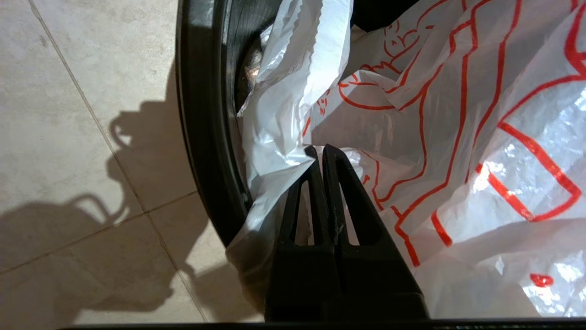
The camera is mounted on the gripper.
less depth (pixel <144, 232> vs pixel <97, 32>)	pixel <97, 32>
